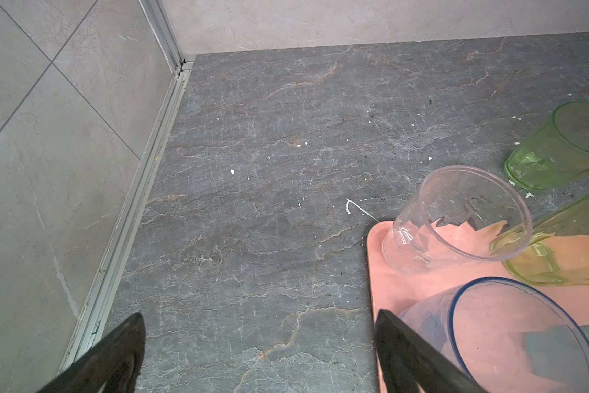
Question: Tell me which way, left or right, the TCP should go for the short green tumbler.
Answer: right

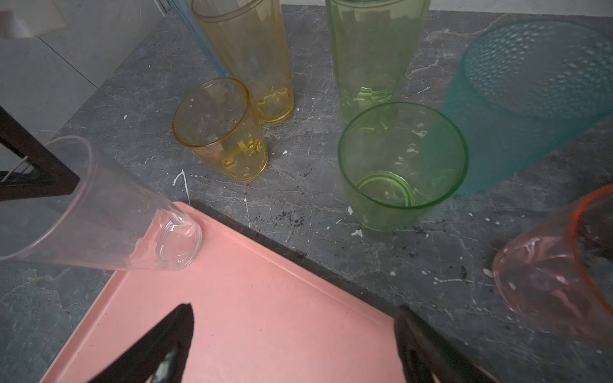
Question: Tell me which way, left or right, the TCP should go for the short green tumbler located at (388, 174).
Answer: right

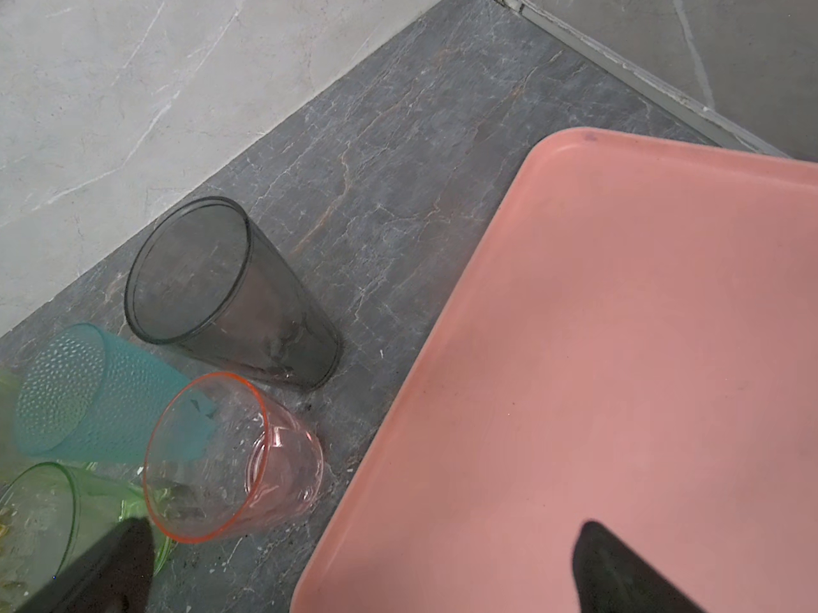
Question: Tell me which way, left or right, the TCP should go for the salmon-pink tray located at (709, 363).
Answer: right

